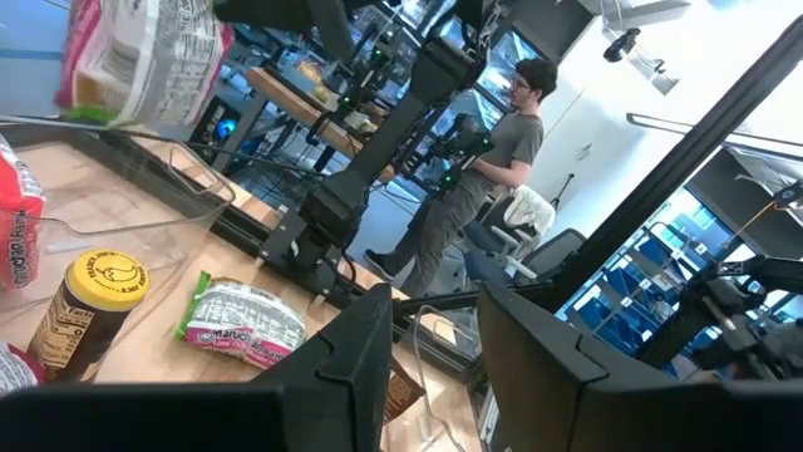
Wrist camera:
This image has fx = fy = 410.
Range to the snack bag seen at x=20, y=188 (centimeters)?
about 29.0 cm
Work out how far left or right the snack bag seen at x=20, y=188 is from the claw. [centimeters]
28.7 cm left
